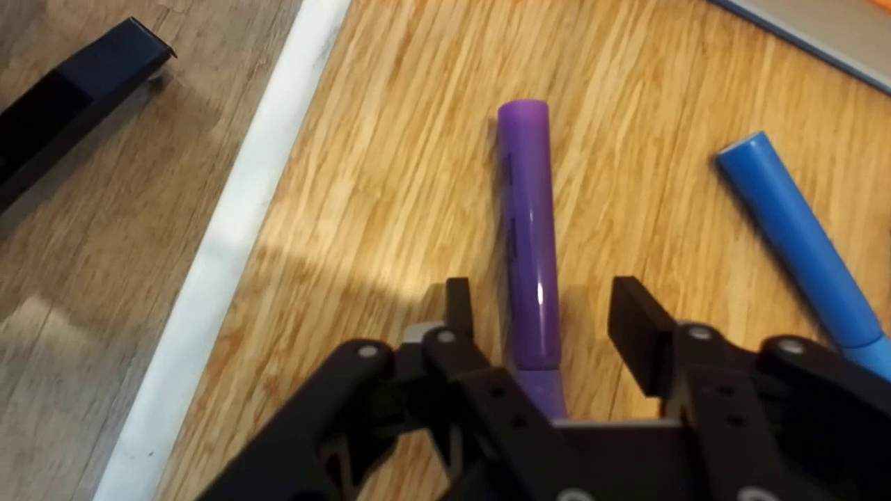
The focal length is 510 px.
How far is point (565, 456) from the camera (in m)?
0.08
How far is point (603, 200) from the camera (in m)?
0.20
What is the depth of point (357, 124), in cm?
18.1
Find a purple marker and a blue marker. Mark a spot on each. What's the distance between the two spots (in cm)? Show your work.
Purple marker: pixel (532, 236), depth: about 17.3 cm
Blue marker: pixel (800, 236), depth: about 20.0 cm
Difference across the image: about 11.0 cm
Depth difference = 20.0 - 17.3 = 2.7 cm
Total distance = sqrt(difference across the image^2 + depth difference^2) = sqrt(11.0^2 + 2.7^2) = 11.3 cm
